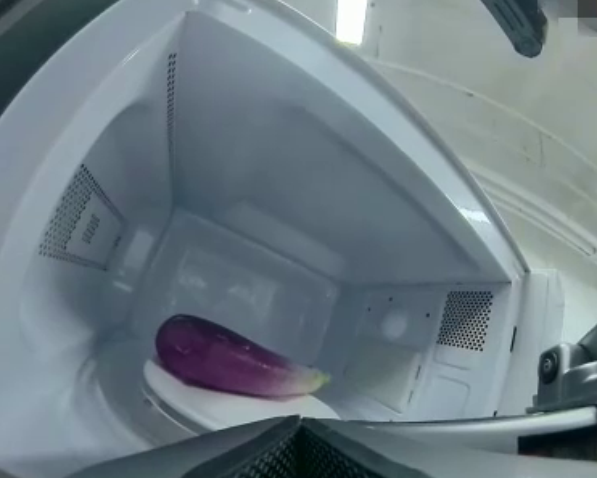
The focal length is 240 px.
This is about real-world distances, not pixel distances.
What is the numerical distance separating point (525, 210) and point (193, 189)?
9.580ft

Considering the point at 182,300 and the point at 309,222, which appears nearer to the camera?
the point at 309,222

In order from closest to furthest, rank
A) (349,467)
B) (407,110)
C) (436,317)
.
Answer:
(349,467), (407,110), (436,317)

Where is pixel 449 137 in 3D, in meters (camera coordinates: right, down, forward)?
(1.581, -1.148, 2.348)

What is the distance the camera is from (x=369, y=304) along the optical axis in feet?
0.98

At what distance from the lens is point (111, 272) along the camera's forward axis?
21.1 centimetres

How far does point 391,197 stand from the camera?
0.15m

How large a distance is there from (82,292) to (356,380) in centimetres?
29.0

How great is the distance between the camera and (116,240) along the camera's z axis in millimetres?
208

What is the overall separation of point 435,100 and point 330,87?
2864 millimetres

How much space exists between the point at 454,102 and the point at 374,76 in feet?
9.44

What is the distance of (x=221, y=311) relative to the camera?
304 mm

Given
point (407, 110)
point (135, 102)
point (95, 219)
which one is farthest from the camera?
point (95, 219)

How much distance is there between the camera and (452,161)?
0.14 meters

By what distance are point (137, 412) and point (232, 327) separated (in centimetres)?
21.2

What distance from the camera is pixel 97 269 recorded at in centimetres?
18.2

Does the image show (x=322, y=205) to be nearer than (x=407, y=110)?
No

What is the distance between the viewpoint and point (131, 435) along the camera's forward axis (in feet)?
0.26

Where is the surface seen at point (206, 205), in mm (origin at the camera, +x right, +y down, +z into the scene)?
(-105, -41, 276)

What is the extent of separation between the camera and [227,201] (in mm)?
263

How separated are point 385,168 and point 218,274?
0.25m

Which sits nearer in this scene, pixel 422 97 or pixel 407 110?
pixel 407 110

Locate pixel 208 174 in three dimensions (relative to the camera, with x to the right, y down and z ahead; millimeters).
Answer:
(-78, -58, 209)
